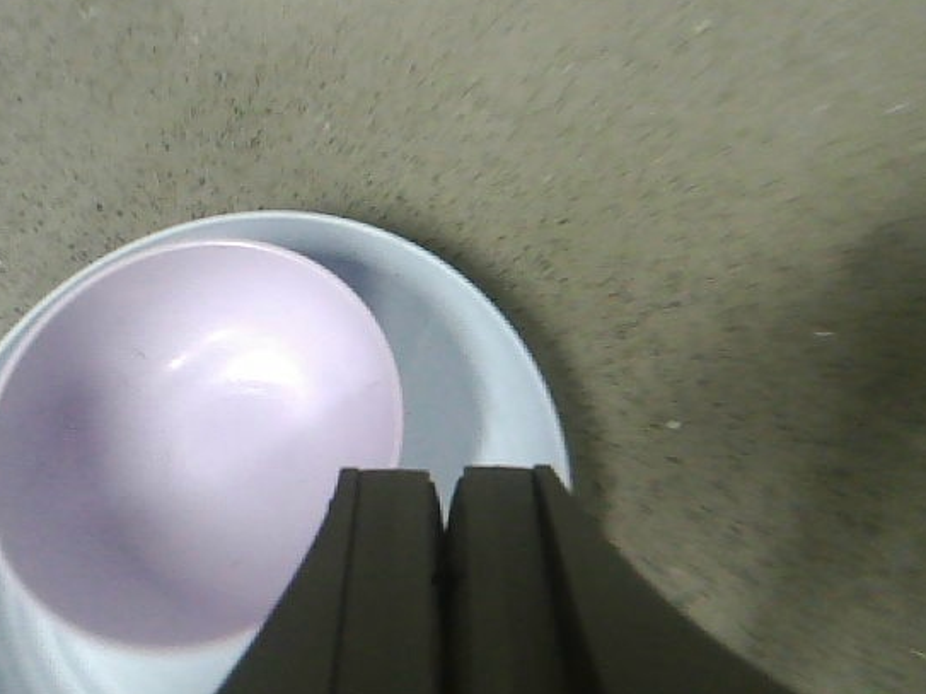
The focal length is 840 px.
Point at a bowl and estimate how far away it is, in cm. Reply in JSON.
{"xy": [178, 416], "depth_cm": 32.5}
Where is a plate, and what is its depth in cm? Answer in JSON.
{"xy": [7, 674], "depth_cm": 28.5}
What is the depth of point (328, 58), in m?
0.408
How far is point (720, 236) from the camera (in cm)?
36.4
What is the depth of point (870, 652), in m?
0.297
